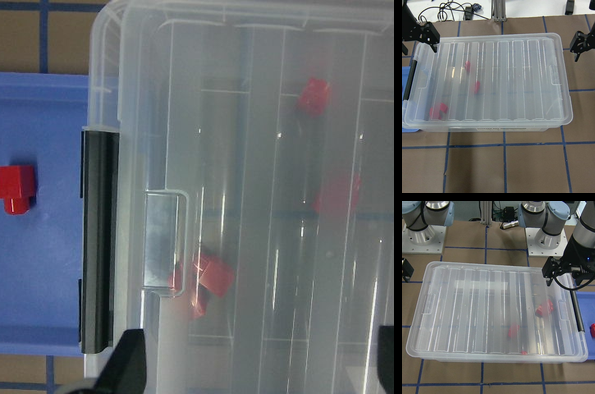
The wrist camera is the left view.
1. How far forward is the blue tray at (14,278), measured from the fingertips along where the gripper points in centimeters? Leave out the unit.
30.7
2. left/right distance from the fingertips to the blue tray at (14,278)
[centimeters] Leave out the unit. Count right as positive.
-28.5
